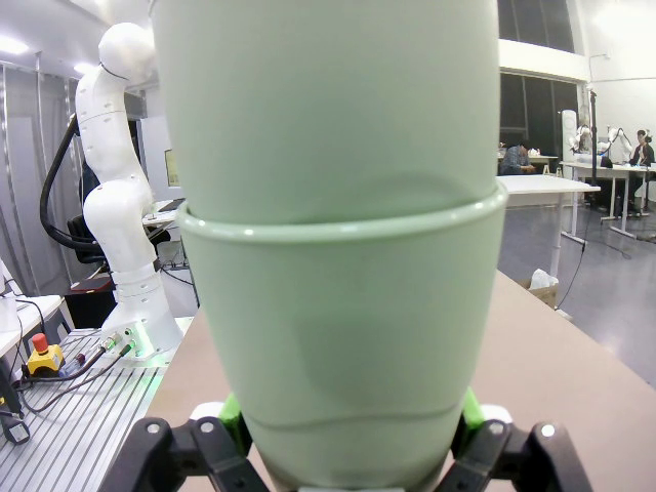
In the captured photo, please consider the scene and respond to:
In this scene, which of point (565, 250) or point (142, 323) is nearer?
point (142, 323)

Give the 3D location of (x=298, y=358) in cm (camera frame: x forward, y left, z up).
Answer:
(6.7, 0.6, -1.8)

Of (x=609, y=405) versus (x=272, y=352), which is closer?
(x=272, y=352)

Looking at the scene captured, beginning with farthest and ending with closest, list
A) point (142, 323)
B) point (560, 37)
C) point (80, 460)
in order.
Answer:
point (560, 37) → point (142, 323) → point (80, 460)

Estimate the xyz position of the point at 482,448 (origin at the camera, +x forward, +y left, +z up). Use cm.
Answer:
(7.9, -3.9, -4.8)

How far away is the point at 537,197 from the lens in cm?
177.8

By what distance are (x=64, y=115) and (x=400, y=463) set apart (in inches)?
196.87

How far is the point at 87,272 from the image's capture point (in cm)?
411.0

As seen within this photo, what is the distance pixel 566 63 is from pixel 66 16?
7353mm

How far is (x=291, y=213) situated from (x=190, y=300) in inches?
103.36

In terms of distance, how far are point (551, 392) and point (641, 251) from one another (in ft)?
12.99

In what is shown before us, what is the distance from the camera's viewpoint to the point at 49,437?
1.581 feet

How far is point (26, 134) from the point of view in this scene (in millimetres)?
2775

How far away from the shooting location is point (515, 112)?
5778 mm

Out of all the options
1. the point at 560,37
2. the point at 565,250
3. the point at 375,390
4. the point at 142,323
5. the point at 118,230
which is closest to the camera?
the point at 375,390

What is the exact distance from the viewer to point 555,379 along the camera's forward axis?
36.5 cm

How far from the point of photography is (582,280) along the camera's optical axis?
251.3cm

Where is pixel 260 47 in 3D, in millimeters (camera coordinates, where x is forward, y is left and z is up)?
(46, 10, 30)

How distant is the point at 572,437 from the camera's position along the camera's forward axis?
10.86 inches

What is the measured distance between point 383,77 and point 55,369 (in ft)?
3.07

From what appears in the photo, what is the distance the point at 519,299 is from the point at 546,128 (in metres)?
6.89

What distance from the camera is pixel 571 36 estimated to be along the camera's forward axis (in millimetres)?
4699

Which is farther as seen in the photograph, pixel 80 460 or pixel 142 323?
pixel 142 323
